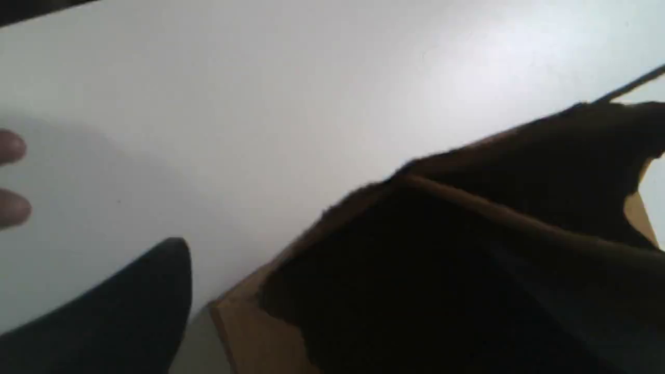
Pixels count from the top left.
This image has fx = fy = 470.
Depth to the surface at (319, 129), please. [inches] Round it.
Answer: 17
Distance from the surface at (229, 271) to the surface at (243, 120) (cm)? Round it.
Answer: 13
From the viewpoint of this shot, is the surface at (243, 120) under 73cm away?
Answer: Yes.
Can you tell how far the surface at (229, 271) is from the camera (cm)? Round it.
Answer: 37
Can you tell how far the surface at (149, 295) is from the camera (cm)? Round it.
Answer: 9
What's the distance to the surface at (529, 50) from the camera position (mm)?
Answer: 514
